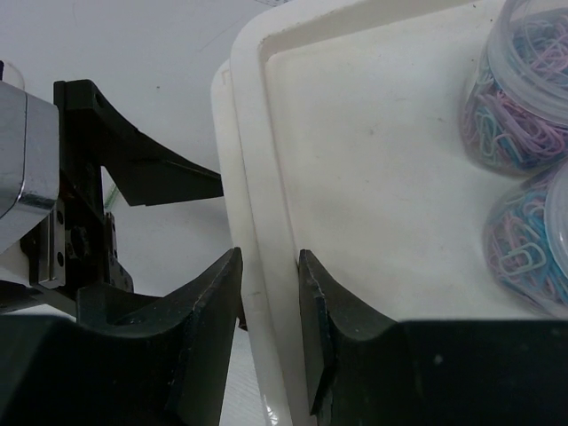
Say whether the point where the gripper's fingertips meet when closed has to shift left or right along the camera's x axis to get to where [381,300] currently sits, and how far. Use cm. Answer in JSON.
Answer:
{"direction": "right", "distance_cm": 4.7}

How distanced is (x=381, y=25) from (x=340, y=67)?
0.098 feet

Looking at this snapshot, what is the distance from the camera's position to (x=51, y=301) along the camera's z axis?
153 mm

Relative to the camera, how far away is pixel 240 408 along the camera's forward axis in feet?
1.223

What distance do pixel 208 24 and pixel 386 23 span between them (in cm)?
37.7

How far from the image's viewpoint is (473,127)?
0.482ft

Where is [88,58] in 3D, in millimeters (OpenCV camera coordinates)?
(-274, -224, 480)

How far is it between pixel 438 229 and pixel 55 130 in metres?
0.149

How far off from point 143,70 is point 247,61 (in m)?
0.369

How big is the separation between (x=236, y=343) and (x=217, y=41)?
15.18 inches

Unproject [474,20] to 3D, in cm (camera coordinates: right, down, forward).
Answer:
(9.2, -9.5, 16.6)

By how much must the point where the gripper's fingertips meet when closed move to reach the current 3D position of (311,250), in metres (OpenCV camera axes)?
(0.018, -0.002, 0.004)

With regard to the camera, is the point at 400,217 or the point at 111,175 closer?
the point at 400,217

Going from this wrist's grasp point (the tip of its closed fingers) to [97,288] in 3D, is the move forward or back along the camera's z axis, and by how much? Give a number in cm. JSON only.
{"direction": "back", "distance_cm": 1.9}

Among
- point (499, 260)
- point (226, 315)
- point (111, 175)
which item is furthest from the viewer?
point (111, 175)

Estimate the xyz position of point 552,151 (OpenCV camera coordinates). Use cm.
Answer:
(9.9, -2.5, 12.7)

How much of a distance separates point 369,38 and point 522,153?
0.290ft

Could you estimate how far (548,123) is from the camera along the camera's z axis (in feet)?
0.388

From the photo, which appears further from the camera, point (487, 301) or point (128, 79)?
point (128, 79)

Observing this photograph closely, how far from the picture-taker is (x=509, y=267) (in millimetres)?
132

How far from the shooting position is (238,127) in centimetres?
15.9

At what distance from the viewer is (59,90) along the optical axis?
17.1 cm

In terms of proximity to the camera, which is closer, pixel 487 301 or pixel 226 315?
pixel 226 315

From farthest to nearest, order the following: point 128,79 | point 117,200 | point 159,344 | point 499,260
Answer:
point 128,79, point 117,200, point 499,260, point 159,344

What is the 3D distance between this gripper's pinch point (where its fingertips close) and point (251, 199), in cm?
2.6

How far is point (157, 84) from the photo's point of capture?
46.0 cm

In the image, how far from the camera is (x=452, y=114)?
0.520ft
